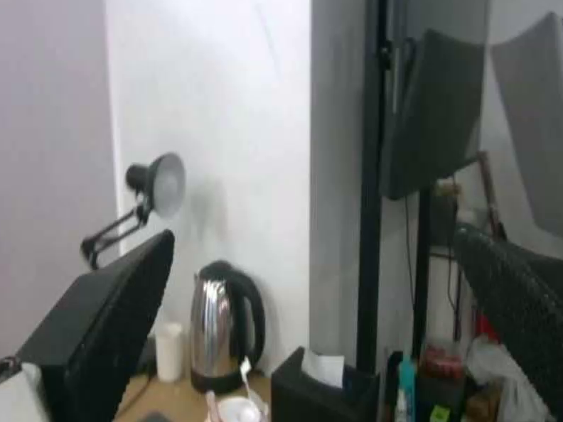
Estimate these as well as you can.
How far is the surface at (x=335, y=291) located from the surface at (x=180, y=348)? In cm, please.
42.6 centimeters
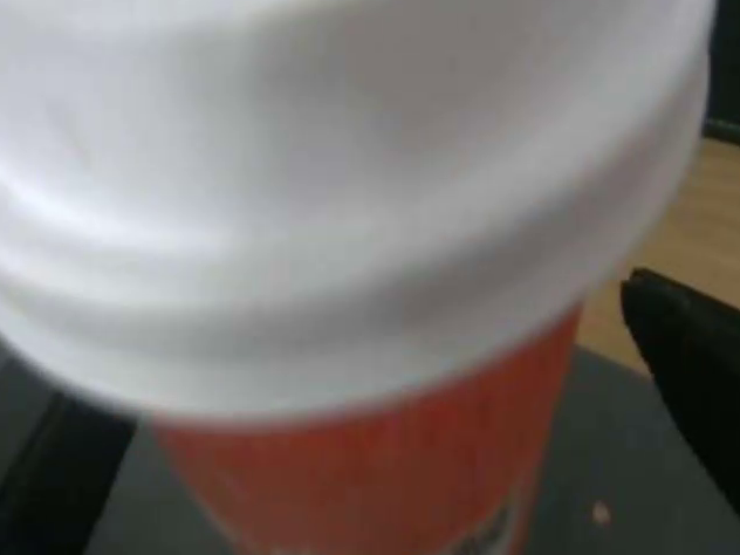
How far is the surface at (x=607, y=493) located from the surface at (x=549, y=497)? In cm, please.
2.1 centimeters
